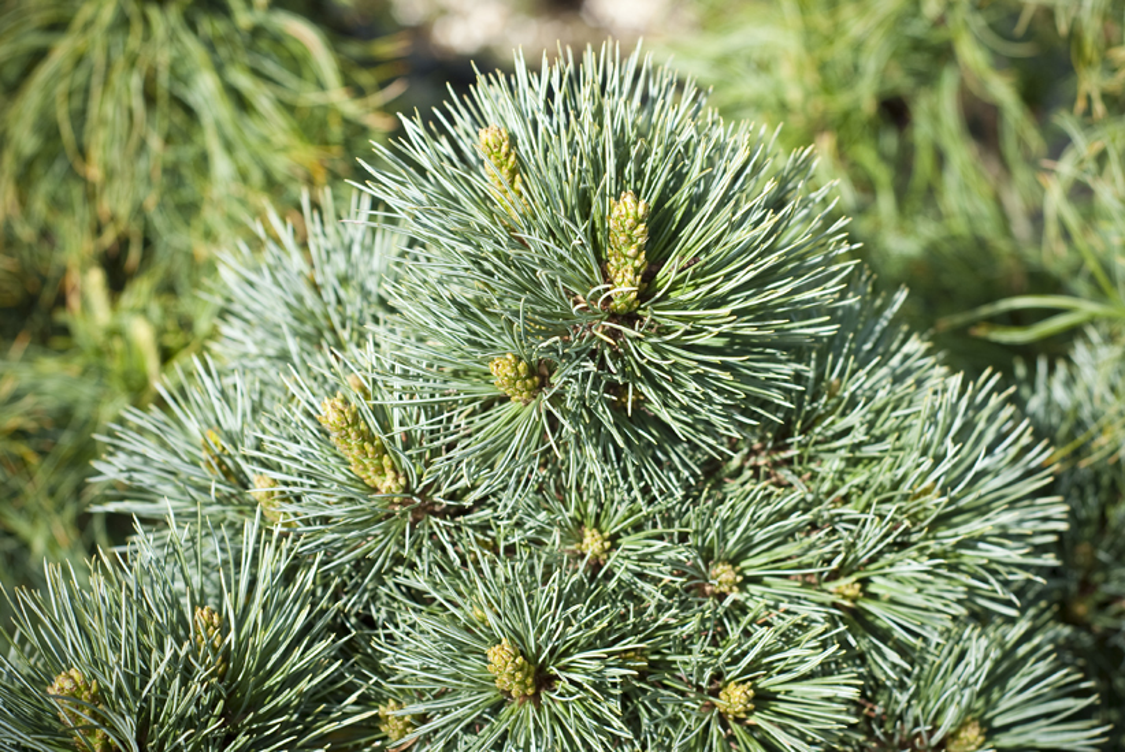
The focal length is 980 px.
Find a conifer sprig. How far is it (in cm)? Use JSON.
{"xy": [567, 253], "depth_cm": 23.6}
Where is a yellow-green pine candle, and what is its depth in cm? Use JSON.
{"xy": [627, 250], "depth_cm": 23.5}
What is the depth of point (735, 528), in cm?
26.1
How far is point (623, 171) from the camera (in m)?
0.249
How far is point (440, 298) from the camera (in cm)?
24.7
